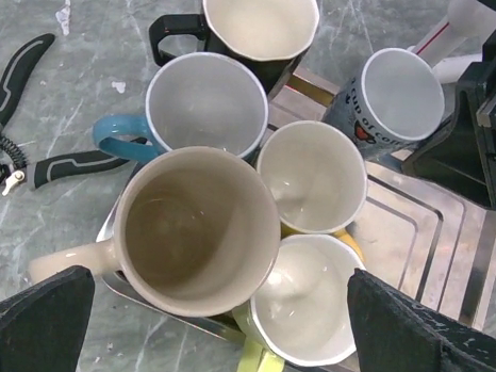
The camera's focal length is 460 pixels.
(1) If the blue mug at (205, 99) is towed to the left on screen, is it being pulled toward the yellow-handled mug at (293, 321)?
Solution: No
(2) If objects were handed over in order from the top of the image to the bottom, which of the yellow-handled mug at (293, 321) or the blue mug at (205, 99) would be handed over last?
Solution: The yellow-handled mug
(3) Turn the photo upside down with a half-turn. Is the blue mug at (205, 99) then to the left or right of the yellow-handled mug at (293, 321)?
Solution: Right
